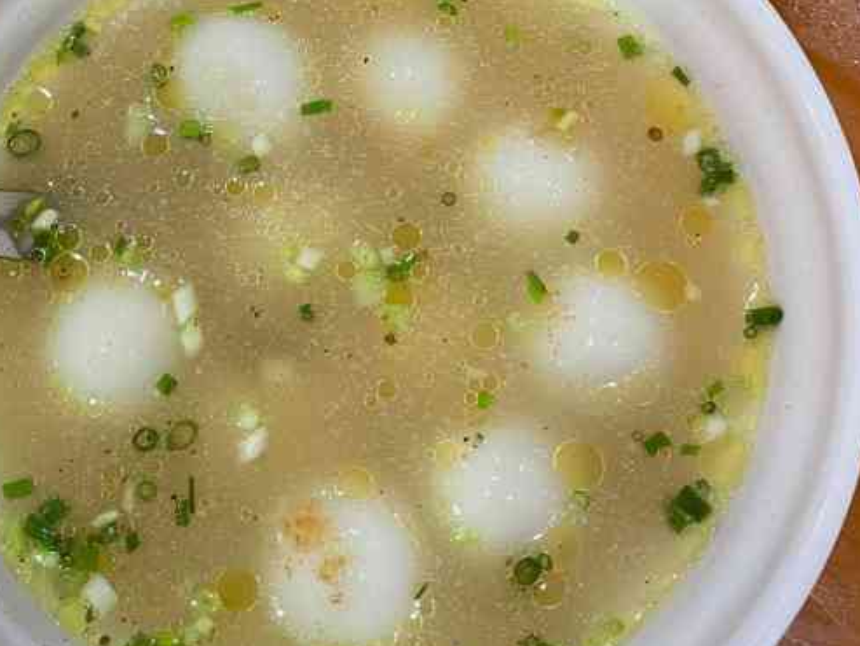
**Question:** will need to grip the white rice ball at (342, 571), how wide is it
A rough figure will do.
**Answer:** About 30 mm, judging by the image.

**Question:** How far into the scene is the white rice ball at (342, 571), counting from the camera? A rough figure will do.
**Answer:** Depth: 272 mm.

